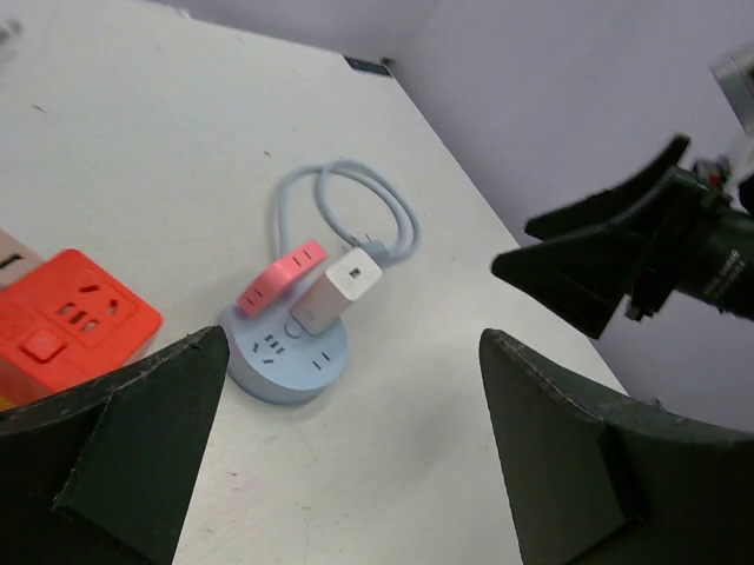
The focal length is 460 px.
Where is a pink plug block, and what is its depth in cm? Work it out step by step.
Location: (291, 267)
Opposite edges: (240, 308), (320, 245)
Span in the image = √((320 - 240)² + (308 - 245)²) = 102 px
Real span ≈ 7.3 cm
Depth = focal length × real span / span in the image = 460 × 7.3 / 102 = 32.9 cm
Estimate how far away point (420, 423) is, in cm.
42.4
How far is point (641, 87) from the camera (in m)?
0.643
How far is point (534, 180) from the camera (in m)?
0.763
